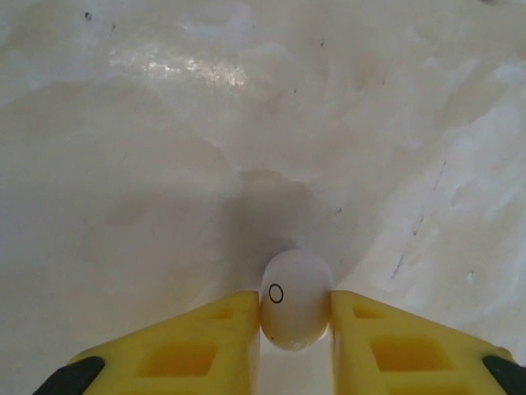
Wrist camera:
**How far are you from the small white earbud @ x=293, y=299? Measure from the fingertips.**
0.008 meters.

